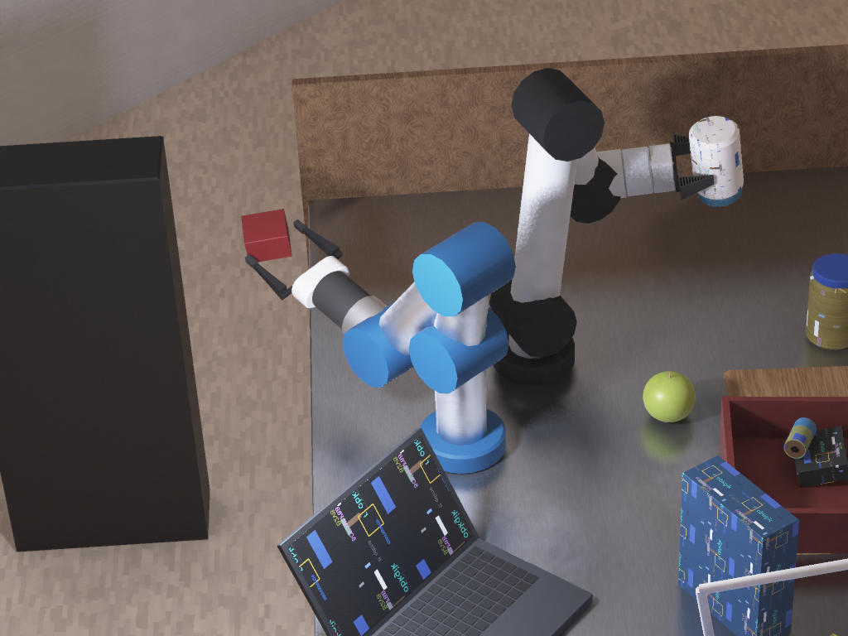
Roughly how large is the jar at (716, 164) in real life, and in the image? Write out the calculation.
Physical size ≈ 14.3 cm
Edges: (712, 116), (721, 206)
Apparent size = √((721 - 712)² + (206 - 116)²) = 90 px
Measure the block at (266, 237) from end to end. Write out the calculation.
Physical size ≈ 7.5 cm
Edges: (262, 212), (270, 259)
Apparent size = √((270 - 262)² + (259 - 212)²) = 48 px
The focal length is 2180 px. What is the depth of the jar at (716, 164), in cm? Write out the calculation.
Depth = focal length · physical size / apparent size = 2180 · 14.3 / 90 = 346.4 cm
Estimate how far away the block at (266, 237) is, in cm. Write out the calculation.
Depth = focal length · physical size / apparent size = 2180 · 7.5 / 48 = 340.6 cm
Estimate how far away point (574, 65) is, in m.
3.73
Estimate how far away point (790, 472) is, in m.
3.21
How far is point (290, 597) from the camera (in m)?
4.02
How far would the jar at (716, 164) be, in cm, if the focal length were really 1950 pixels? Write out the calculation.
Depth = focal length · physical size / apparent size = 1950 · 14.3 / 90 = 309.8 cm
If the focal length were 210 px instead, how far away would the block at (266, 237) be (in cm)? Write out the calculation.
Depth = focal length · physical size / apparent size = 210 · 7.5 / 48 = 32.8 cm
